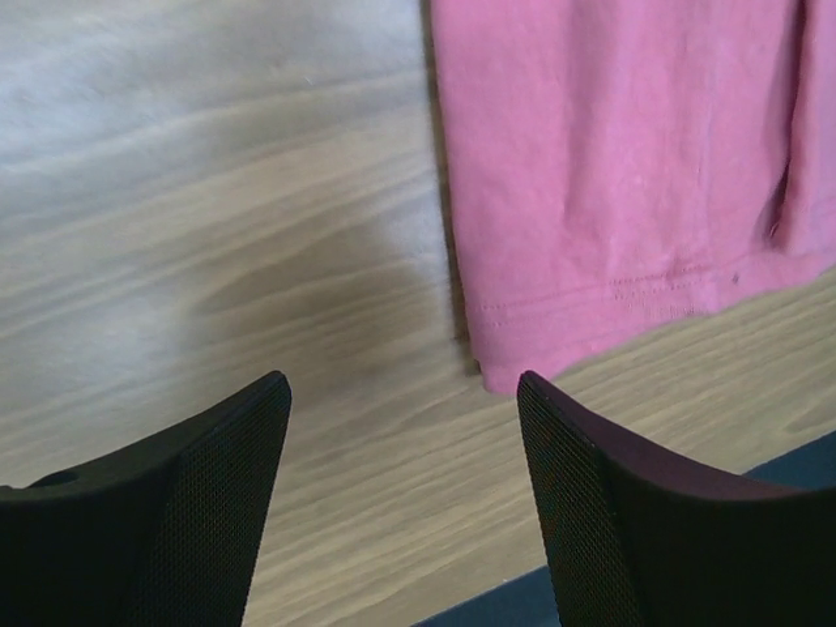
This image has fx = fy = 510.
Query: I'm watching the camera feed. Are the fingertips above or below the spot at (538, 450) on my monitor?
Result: Above.
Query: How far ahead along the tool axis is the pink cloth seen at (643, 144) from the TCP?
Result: 8.4 cm.
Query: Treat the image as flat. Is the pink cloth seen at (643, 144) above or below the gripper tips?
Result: Above.
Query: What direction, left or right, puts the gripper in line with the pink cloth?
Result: Right.
